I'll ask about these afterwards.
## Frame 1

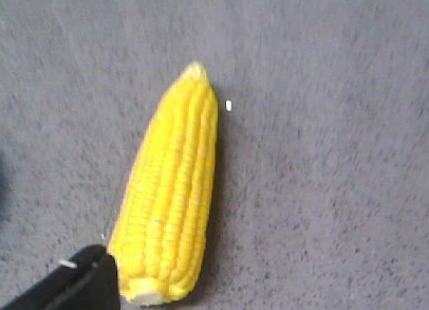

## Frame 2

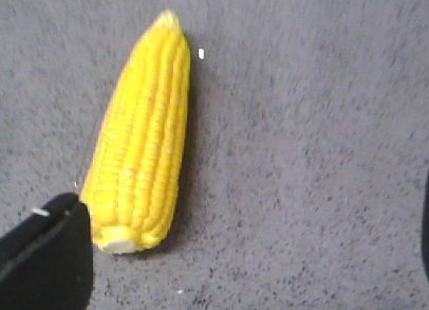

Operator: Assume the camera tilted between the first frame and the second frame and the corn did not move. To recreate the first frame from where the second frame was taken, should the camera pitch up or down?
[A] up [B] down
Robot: A
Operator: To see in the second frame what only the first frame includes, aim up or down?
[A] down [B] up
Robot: B
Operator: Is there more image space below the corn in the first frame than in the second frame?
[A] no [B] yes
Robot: A
